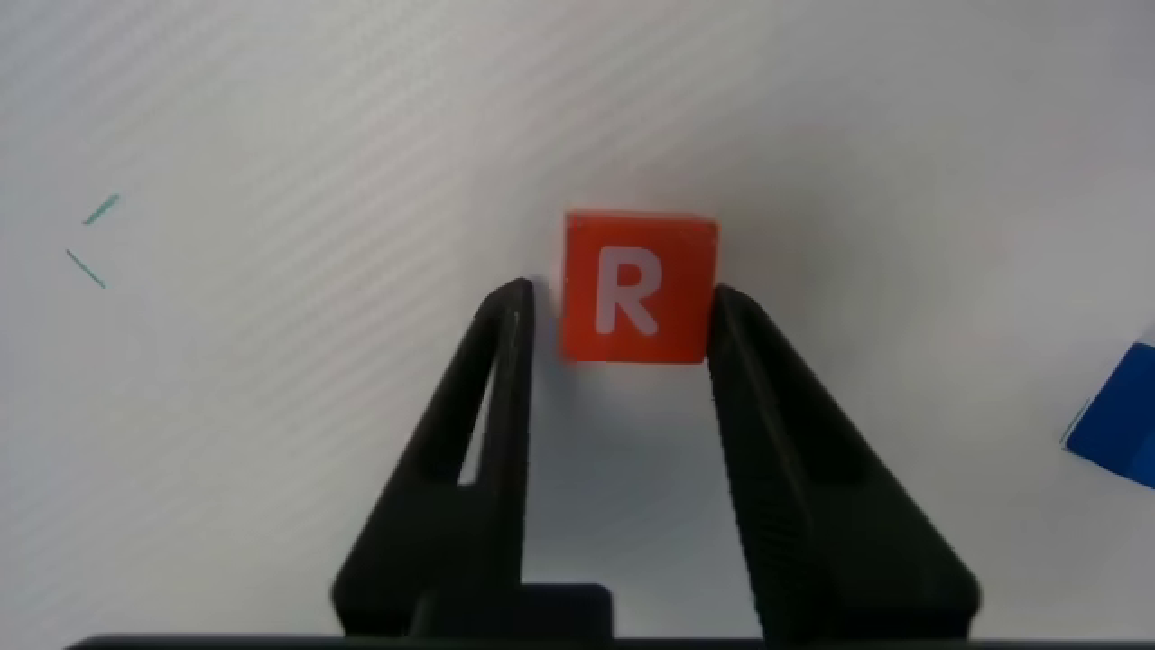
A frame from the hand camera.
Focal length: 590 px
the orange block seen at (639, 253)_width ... 3 centimeters
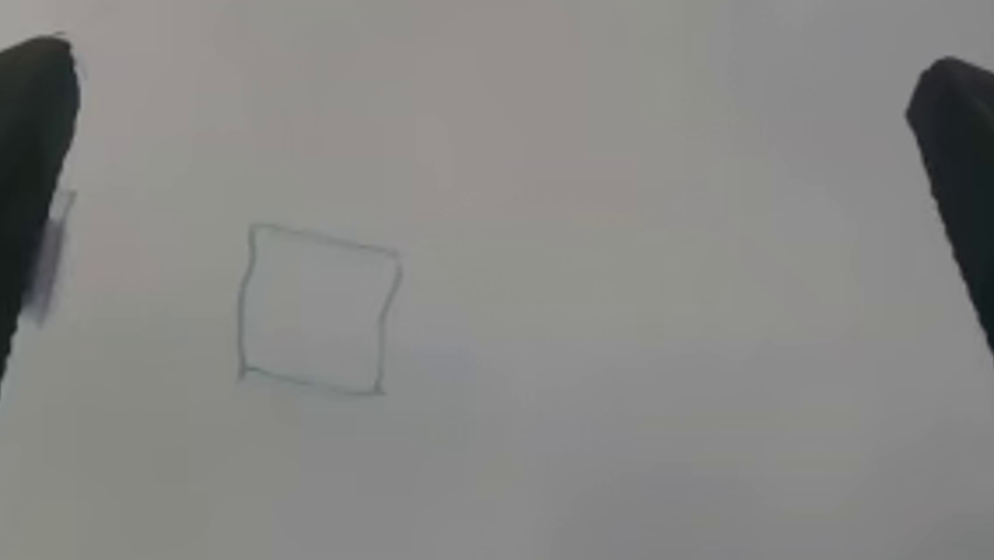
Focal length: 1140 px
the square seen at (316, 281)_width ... 5 centimeters
